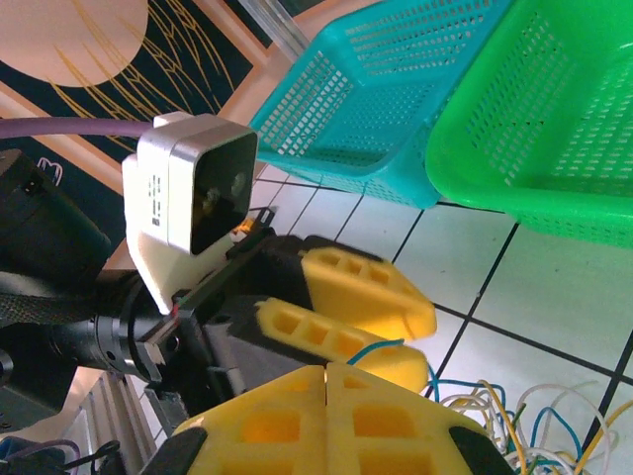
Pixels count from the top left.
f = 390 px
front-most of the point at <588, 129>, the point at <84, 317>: the point at <84, 317>
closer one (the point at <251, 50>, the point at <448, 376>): the point at <448, 376>
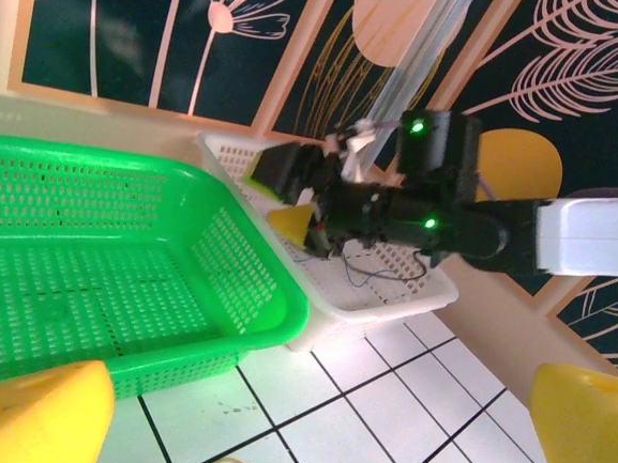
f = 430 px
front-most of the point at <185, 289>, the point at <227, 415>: the point at <227, 415>
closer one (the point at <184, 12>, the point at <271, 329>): the point at <271, 329>
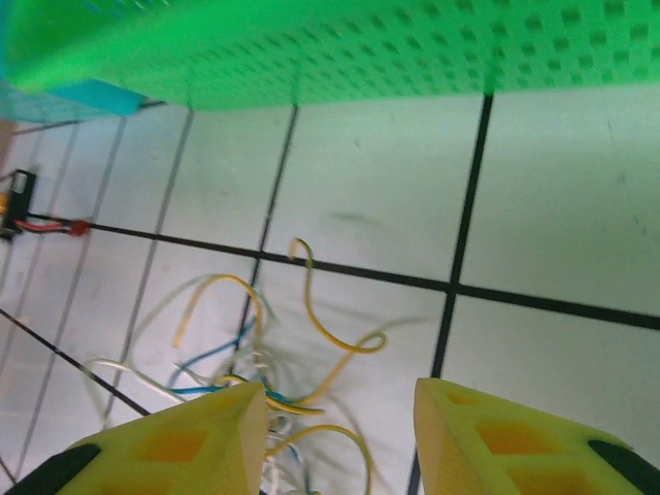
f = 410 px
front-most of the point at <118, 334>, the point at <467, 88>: the point at <467, 88>
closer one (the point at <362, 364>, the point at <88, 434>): the point at <362, 364>
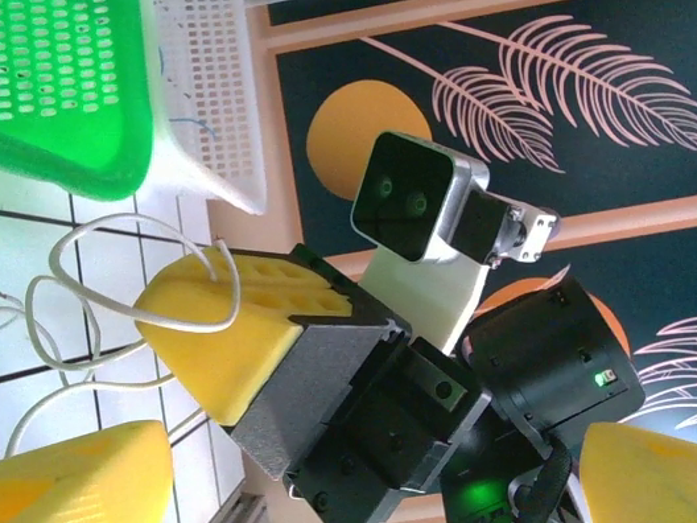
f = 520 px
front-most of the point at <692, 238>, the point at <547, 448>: the point at <547, 448>
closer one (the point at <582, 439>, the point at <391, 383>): the point at <391, 383>
